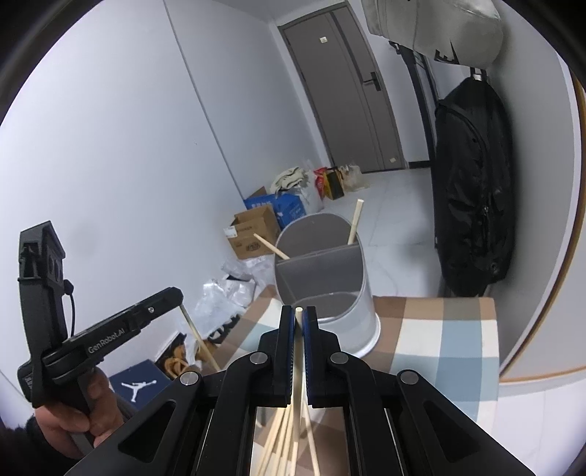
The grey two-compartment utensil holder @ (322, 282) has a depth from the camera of 28.0 cm.
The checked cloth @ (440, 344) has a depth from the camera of 24.3 cm.
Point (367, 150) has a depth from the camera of 221.5 cm.
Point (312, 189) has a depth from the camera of 161.2 cm.
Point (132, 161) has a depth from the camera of 76.5 cm.
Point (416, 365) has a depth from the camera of 23.6 cm.
